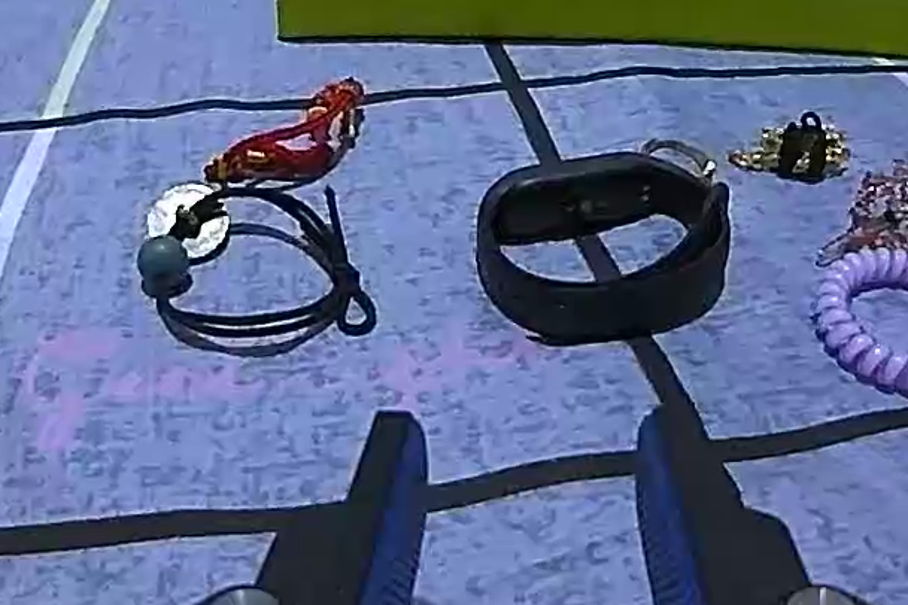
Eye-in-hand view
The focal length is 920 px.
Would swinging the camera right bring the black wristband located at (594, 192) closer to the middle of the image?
Yes
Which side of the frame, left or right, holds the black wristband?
Right
